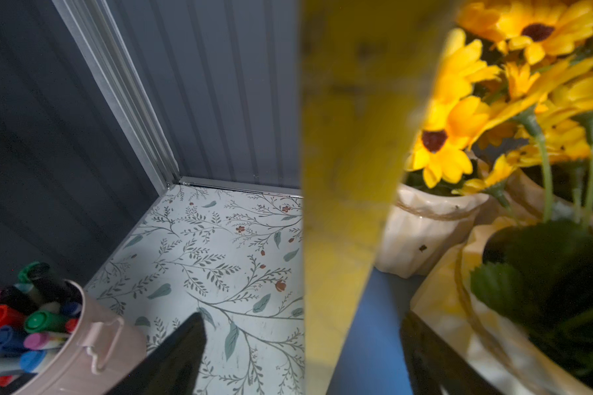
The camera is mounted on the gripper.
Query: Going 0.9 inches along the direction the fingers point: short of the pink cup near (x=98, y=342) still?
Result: Yes
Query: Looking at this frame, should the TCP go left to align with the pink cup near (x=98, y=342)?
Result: Yes
